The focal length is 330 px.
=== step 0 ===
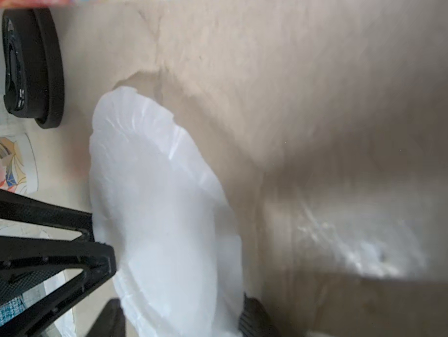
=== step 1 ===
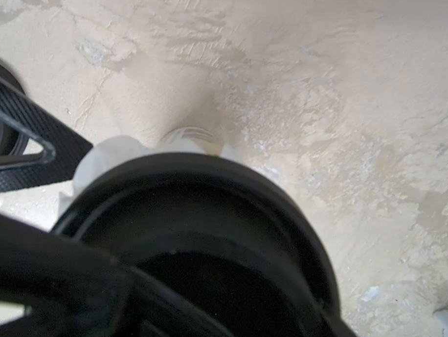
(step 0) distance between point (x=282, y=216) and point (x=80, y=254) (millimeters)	108
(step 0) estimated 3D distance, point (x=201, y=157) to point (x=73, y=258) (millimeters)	91
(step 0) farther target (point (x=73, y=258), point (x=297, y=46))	point (x=73, y=258)
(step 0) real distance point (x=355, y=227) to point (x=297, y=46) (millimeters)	38
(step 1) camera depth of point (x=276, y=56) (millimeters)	249
